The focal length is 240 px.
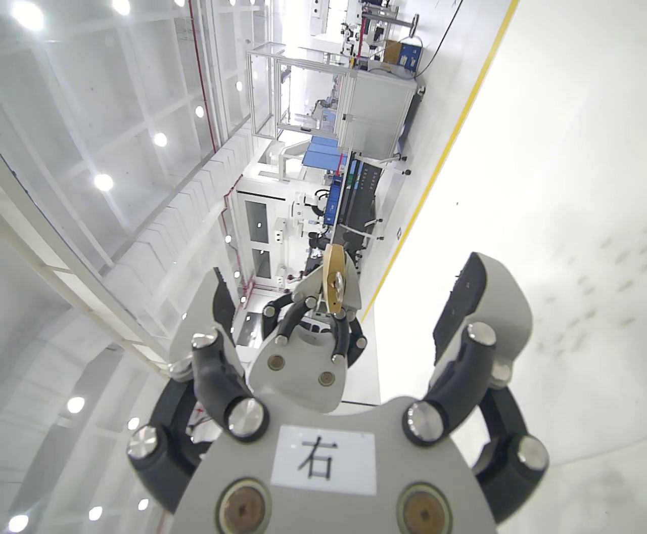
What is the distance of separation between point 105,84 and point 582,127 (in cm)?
431.2

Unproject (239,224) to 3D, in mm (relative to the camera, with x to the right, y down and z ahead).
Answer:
(-2151, -699, 6165)

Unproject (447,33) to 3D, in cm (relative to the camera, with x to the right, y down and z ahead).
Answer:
(113.4, -201.2, 211.5)

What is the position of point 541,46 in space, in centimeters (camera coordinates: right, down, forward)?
(21.9, -20.6, 22.1)

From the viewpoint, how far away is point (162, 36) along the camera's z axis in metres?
3.279

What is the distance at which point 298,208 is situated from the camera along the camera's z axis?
4.684m

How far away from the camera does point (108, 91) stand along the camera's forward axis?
277.2cm

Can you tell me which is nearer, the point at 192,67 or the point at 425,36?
the point at 425,36

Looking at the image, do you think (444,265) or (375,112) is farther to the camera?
(375,112)

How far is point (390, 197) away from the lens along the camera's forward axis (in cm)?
330.1

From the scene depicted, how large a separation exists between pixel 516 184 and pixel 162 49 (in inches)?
197.99

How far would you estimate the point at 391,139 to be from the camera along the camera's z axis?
2.973 meters

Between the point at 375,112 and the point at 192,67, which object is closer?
the point at 375,112

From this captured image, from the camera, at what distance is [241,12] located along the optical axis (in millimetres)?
4549

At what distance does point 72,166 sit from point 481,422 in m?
4.011

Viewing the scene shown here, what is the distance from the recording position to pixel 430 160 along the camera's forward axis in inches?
83.60

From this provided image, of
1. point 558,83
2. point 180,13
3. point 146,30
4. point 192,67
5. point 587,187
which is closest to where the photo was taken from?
point 587,187

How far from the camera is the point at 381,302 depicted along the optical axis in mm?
620

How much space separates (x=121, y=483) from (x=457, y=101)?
22.242 ft

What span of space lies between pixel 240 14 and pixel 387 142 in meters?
4.432

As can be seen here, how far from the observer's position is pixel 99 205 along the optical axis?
3.007m

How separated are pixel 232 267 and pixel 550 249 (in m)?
6.832

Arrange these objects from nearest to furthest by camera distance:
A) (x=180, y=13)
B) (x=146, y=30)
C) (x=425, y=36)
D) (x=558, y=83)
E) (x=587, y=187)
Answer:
(x=587, y=187) < (x=558, y=83) < (x=425, y=36) < (x=146, y=30) < (x=180, y=13)
